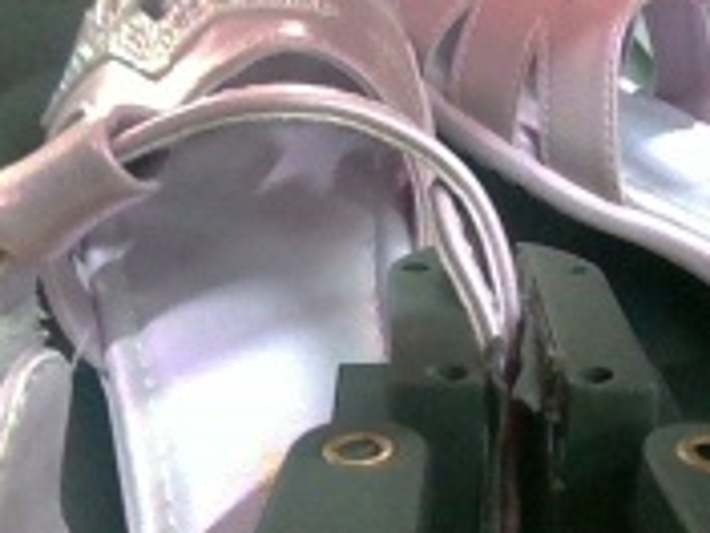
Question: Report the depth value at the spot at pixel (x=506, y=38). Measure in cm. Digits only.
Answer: 17.2

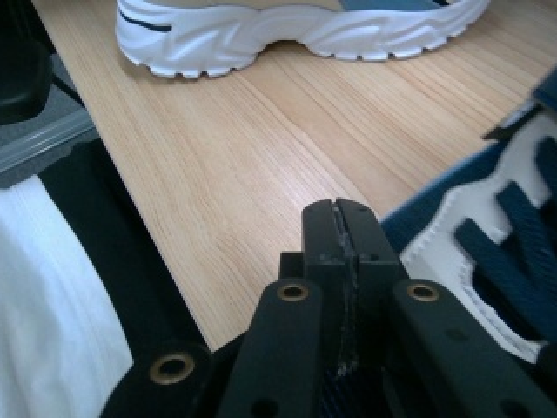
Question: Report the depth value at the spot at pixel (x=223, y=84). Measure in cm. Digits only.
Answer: 22.3

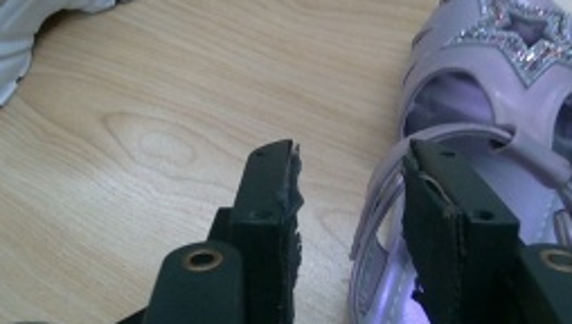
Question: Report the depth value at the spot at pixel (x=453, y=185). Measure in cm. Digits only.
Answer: 8.2

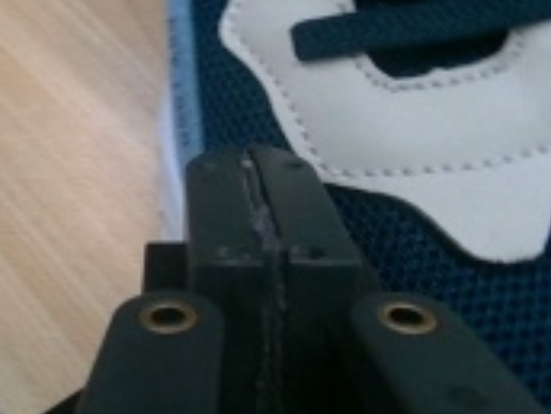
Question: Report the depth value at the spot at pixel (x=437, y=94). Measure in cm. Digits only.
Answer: 14.0

